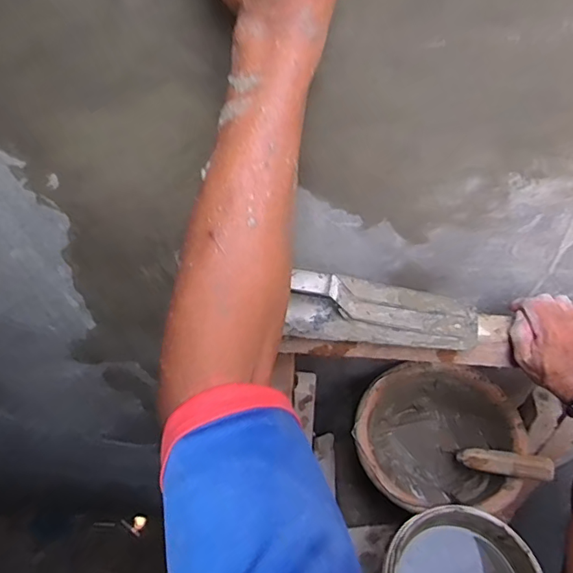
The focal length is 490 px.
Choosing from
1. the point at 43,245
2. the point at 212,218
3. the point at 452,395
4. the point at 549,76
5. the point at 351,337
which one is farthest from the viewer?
the point at 452,395

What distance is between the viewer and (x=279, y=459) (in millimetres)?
250

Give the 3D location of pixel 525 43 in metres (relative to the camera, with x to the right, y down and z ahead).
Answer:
(0.179, -0.182, 0.370)

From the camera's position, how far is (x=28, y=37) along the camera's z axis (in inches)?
15.99

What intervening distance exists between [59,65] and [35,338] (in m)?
0.66

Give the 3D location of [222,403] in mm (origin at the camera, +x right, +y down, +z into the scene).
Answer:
(-35, 63, 267)

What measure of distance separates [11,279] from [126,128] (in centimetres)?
39.4

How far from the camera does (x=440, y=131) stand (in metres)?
0.45

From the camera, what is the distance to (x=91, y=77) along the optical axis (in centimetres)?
43.5

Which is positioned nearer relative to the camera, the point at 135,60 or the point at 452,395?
the point at 135,60

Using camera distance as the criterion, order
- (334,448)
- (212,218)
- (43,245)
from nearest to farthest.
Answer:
(212,218), (43,245), (334,448)

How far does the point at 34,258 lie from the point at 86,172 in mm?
219

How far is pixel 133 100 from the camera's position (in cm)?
45.7

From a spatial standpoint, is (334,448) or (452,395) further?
(334,448)

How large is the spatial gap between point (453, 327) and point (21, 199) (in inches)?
20.82

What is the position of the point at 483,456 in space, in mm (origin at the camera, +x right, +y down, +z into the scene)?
(297, 256, 747)

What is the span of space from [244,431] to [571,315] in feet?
1.47

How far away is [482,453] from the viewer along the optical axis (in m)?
0.75

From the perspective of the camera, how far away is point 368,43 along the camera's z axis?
0.38 meters

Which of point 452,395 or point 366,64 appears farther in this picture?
point 452,395

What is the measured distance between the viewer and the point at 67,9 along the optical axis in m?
0.38

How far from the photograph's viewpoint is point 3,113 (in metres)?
0.48

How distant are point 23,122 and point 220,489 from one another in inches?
16.60
